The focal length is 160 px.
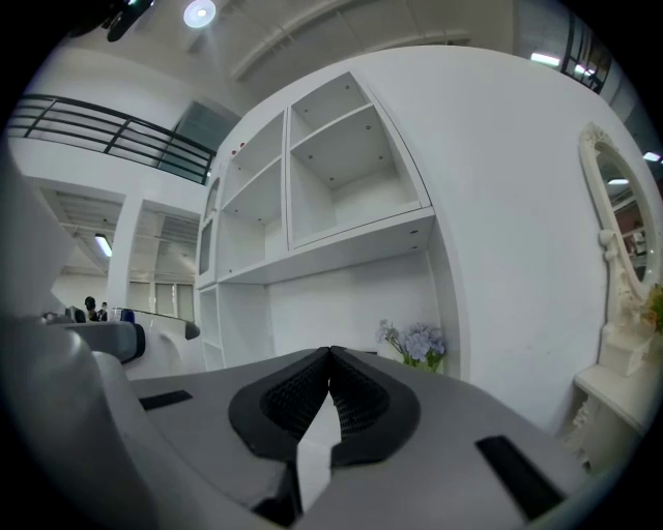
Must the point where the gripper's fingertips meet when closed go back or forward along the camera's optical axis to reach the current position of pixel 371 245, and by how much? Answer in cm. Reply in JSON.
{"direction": "forward", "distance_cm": 21.7}

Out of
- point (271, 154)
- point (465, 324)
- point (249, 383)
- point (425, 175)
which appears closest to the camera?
point (249, 383)

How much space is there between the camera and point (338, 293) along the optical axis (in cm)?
54.1

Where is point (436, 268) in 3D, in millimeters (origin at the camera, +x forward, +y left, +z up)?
(315, -237, -7)

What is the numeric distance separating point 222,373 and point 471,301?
0.507m

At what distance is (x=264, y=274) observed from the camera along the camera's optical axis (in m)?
0.492

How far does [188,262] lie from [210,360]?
14.398 feet

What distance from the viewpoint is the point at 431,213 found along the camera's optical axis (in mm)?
202

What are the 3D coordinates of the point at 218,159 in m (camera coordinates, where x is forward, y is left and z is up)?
(1.777, 1.724, 1.603)

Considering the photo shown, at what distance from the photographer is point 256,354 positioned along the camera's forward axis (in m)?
0.589

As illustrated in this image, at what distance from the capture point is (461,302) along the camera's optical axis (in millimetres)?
172

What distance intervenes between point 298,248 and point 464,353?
13.30 inches

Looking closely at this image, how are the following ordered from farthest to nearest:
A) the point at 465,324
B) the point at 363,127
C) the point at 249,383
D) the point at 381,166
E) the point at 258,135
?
the point at 258,135 → the point at 381,166 → the point at 363,127 → the point at 465,324 → the point at 249,383

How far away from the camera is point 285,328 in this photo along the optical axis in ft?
2.129

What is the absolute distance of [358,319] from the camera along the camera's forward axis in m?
0.492

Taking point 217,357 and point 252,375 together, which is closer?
point 252,375

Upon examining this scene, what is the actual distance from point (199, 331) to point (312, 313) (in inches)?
40.60

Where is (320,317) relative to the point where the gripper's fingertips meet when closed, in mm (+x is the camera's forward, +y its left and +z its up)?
(459, 36, -141)

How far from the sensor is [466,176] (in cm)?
35.7

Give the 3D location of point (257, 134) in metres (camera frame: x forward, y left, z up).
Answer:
(0.551, 0.343, 0.608)

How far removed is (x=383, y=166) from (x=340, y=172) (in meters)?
0.158

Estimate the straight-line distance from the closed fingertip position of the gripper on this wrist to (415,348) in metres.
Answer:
0.285

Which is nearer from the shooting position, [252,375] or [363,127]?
[252,375]

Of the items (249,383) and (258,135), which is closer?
(249,383)

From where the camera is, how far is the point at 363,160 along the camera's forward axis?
45.7 cm

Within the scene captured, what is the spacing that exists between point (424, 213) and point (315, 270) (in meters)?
0.392

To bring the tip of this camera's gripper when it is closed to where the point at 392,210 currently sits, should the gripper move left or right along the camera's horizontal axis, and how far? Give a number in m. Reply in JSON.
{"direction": "right", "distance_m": 0.103}
